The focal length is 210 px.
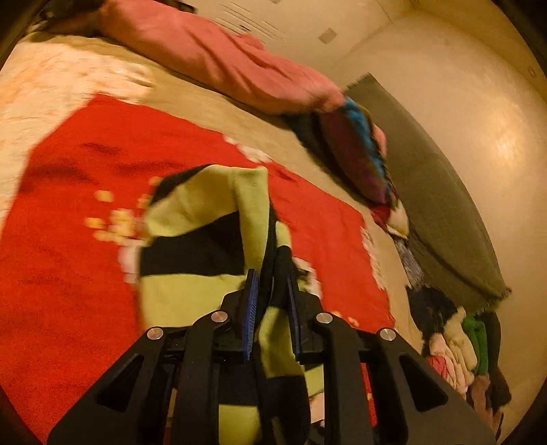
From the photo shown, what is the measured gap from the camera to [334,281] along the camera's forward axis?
1.430 feet

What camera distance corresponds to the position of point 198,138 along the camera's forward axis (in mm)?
350

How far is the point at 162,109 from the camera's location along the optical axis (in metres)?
0.354

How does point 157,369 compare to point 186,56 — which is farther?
point 186,56

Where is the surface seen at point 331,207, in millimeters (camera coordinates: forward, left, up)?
(597, -176, 53)

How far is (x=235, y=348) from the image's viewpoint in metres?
0.065

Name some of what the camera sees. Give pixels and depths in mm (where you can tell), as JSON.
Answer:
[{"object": "red blanket", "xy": [68, 259]}, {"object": "grey blanket", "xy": [444, 191], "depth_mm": 1009}, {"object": "dark striped cushion", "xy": [355, 154], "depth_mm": 688}, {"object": "pink duvet", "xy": [218, 58], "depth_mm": 454}, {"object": "small green-and-black striped garment", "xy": [191, 253]}]

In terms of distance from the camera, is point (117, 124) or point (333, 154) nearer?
point (117, 124)

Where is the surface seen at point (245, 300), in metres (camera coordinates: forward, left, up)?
(0.087, 0.011, -0.033)

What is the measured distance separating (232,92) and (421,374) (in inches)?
27.51

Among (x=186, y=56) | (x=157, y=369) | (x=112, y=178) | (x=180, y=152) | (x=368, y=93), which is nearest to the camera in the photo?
(x=157, y=369)

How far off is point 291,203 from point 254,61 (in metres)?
0.511

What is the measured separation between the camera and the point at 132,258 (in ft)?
0.658

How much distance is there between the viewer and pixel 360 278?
519 millimetres

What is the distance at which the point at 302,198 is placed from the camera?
49.9 centimetres

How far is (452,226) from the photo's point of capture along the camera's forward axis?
36.82 inches

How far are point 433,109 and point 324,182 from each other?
1.630m

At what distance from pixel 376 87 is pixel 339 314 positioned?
1999 millimetres
